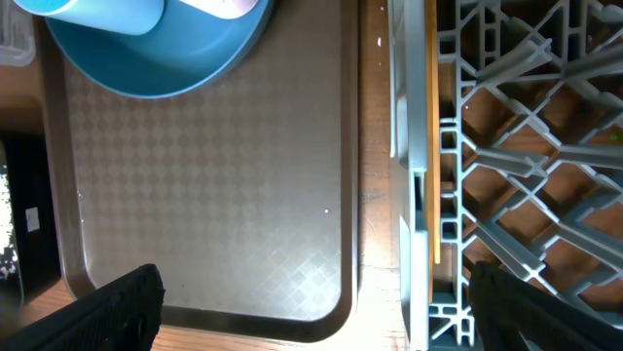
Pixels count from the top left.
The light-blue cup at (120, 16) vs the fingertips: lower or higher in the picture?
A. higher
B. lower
A.
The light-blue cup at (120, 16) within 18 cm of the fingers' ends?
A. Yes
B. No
B.
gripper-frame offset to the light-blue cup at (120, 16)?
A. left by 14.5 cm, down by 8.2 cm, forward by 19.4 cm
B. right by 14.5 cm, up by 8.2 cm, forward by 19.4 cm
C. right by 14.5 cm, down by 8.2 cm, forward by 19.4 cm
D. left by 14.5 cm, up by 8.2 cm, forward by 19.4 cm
D.
